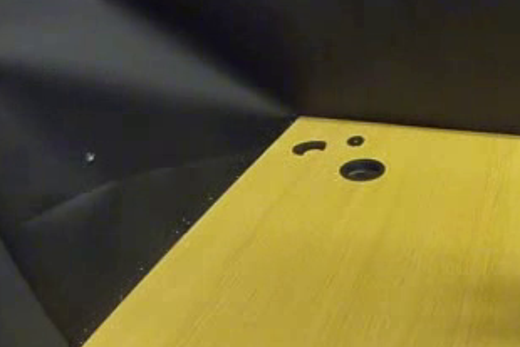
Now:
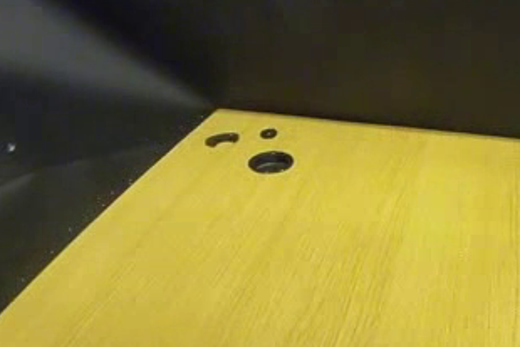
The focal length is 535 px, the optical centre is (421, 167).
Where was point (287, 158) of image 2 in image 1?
[377, 165]
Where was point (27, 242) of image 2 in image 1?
[104, 250]
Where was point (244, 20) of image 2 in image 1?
[333, 29]
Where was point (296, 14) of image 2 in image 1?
[387, 22]
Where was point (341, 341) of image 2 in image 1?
out of view
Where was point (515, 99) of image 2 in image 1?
out of view
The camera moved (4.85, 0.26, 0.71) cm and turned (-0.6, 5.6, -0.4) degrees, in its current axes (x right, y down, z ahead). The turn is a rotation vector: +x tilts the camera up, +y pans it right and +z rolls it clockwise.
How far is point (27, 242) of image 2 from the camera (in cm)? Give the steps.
Same point in image 1: (104, 250)
Lens distortion: too large to triangulate
Estimated depth: about 62.9 cm
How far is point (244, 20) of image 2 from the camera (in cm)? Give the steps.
Same point in image 1: (333, 29)
Lens distortion: too large to triangulate
Estimated depth: about 59.3 cm
